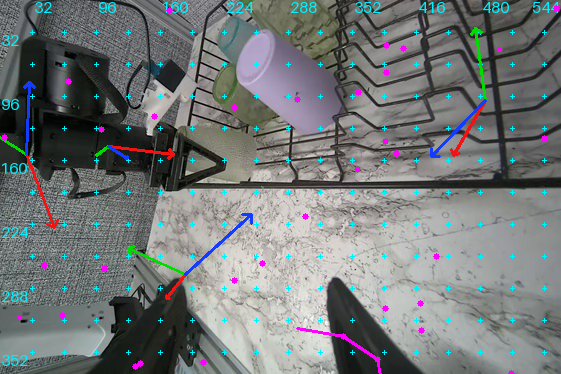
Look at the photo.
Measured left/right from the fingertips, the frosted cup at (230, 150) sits 3.1 centimetres to the left.
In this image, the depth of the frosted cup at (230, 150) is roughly 34.7 centimetres.
